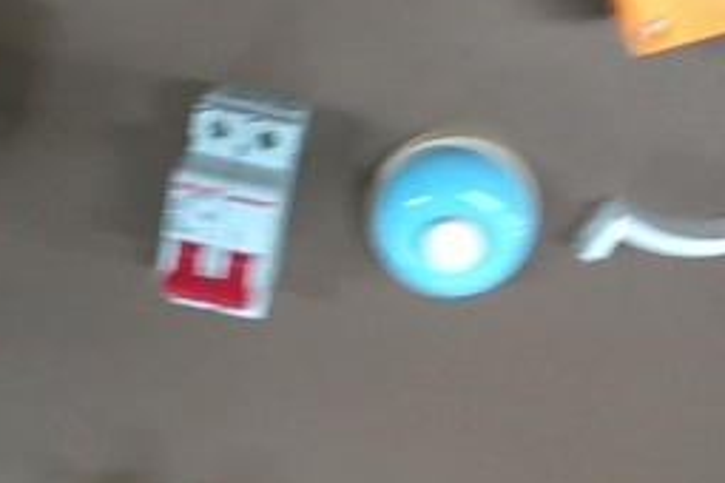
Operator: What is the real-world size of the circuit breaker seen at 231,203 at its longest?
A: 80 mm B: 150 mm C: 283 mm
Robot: A
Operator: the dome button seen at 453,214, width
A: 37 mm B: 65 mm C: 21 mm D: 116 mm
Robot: B
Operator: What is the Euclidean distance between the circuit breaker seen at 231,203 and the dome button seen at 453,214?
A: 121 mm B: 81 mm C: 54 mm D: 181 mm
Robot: B
